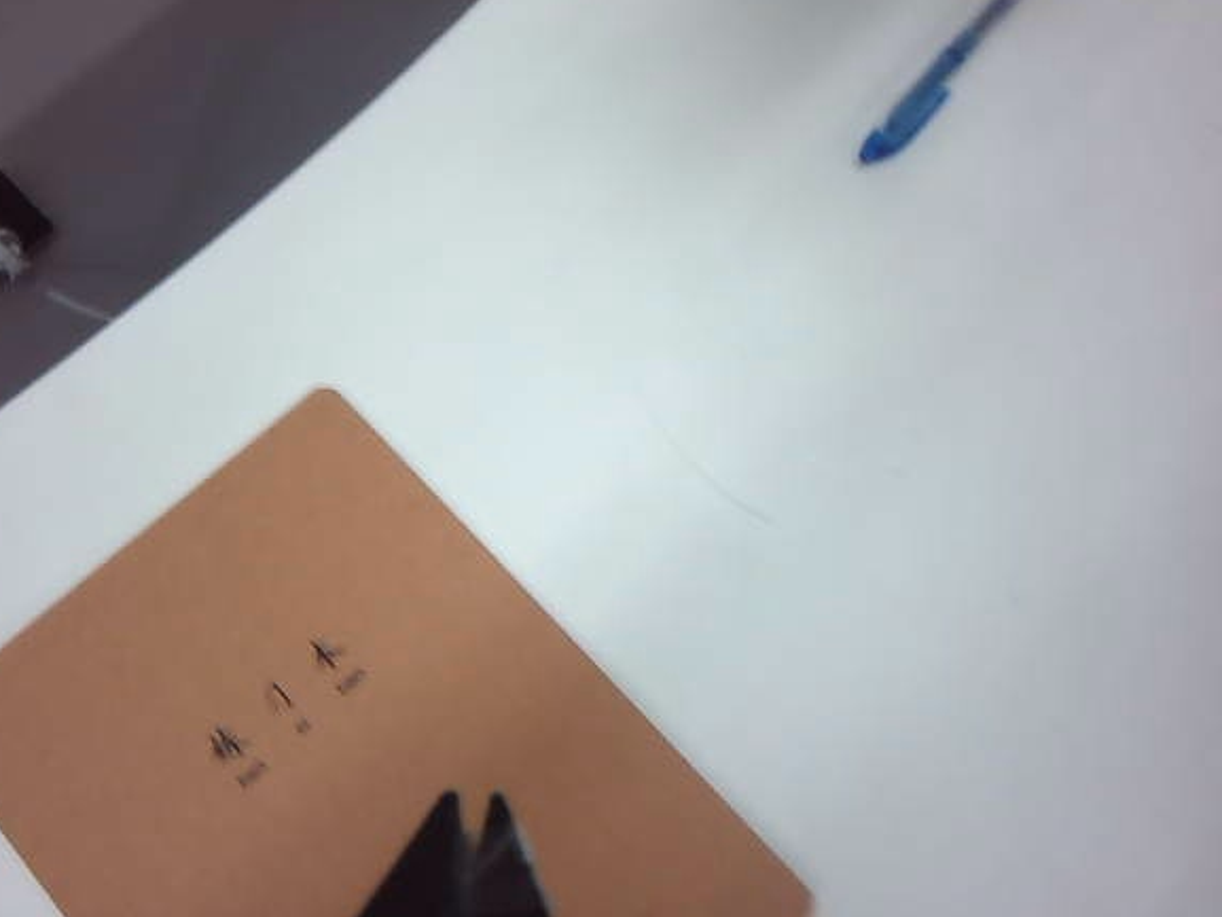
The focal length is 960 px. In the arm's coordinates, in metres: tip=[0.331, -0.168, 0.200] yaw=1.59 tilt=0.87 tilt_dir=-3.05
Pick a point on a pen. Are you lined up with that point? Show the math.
Pen: pixel (928, 94)
Where the gripper would land if lowered vertically: (585, 821)
Offset right in the image ≈ 0.142 m
Offset up in the image ≈ 0.289 m
Image right, in the arm's axes = (cos(yaw), sin(yaw)) = (cos(1.59), sin(1.59)) = (-0.019, 1.000)
Image up, in the arm's axes = (-sin(yaw), cos(yaw)) = (-1.000, -0.019)
Move = offset right * image right + offset up * image up = 0.142 * (-0.019, 1.000) + 0.289 * (-1.000, -0.019) = (-0.292, 0.137) m
New position = tip + move = (0.331, -0.168) + (-0.292, 0.137) = (0.039, -0.031) m
Distance to move = sqrt((-0.292)^2 + 0.137^2) = 0.323 m
Lined up (within 0.02 m)? 0.323 >= 0.02, so no
